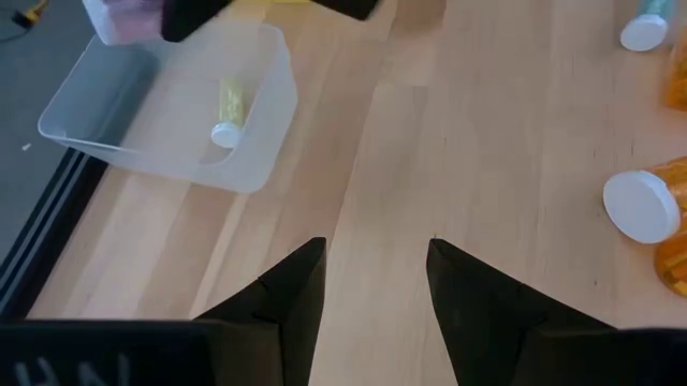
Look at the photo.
How deep is the white cap at (640, 203) relative to the fingertips, in the gripper's pointing direction? Answer in millimetres. Just the number.
Answer:
97
The white cap at (640, 203) right of the gripper? Reply YES or NO.
Answer:
YES
